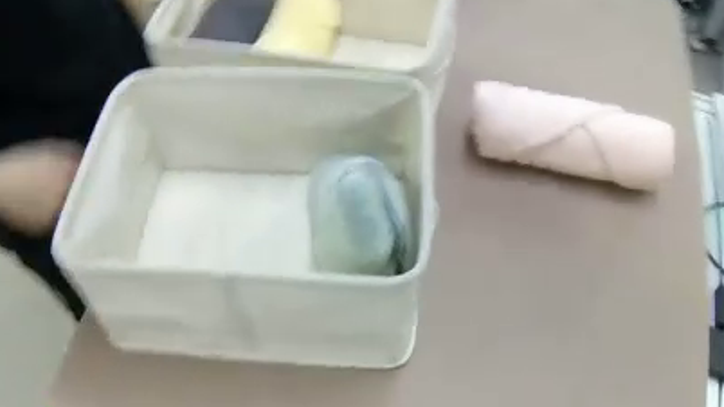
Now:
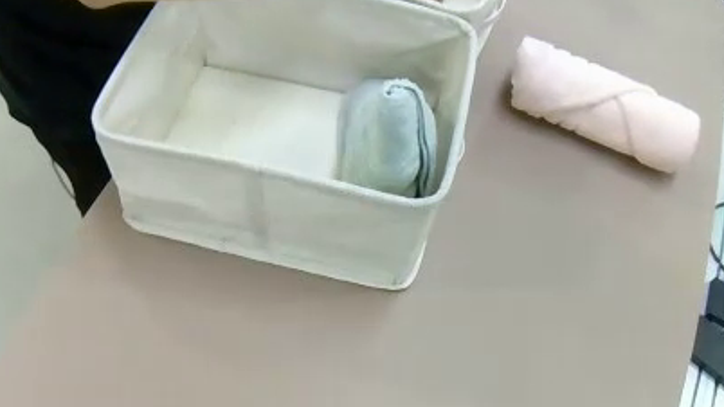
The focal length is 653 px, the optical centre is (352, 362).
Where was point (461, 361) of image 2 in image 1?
out of view
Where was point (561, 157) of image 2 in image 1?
[538, 197]
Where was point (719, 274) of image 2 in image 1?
[722, 280]
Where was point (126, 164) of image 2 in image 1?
[101, 288]
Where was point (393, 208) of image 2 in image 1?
[374, 289]
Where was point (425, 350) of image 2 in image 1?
out of view
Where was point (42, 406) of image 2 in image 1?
out of view
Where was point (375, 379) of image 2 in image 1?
out of view
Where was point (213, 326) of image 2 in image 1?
out of view
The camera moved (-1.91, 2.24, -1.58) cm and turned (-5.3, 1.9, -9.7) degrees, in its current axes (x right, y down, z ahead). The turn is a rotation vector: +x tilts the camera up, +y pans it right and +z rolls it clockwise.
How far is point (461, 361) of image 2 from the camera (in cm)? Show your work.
Match in image 1: out of view, so can't triangulate
Depth ≈ 57.4 cm
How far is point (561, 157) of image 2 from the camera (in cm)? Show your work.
Match in image 1: (538, 197)
Lens distortion: too large to triangulate
Depth ≈ 65.7 cm
